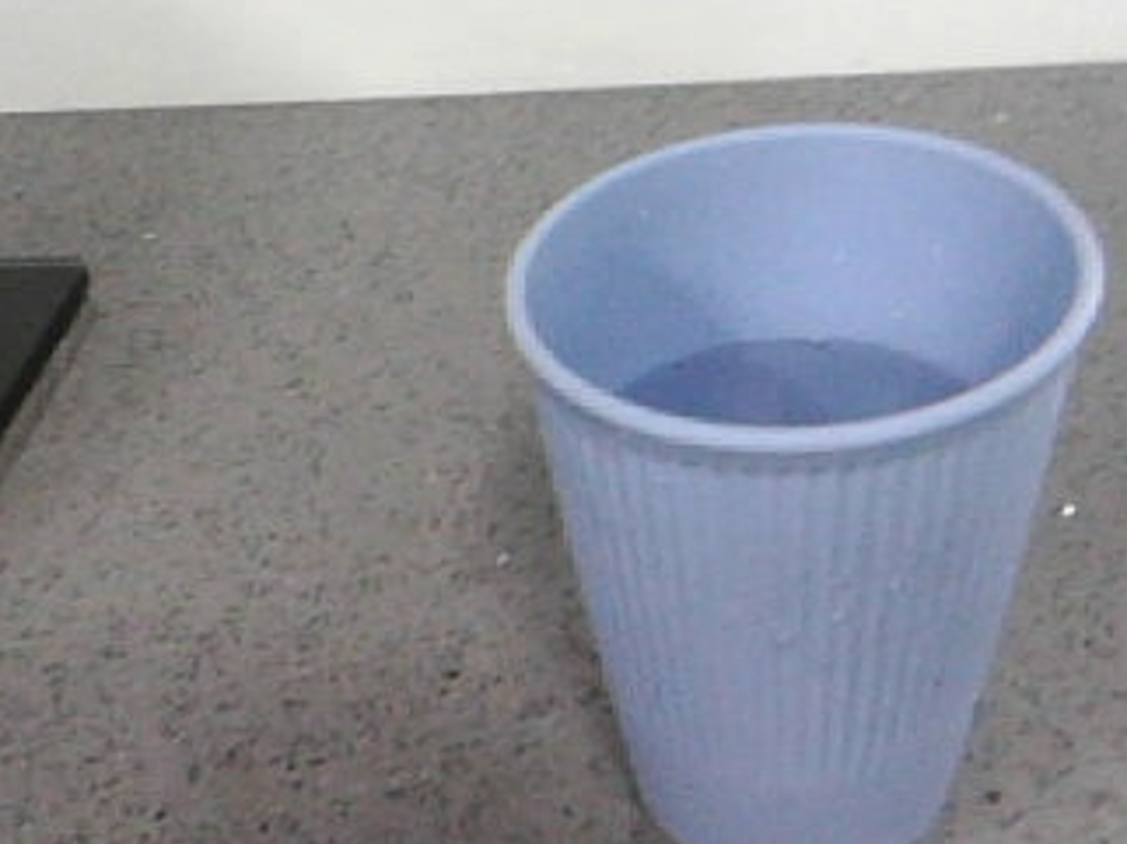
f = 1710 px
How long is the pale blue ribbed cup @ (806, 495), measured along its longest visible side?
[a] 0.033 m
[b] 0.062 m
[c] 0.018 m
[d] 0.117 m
[d]
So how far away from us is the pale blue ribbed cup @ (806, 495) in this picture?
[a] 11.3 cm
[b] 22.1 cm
[b]
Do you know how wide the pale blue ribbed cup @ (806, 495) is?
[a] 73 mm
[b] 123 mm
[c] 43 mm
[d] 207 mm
[a]
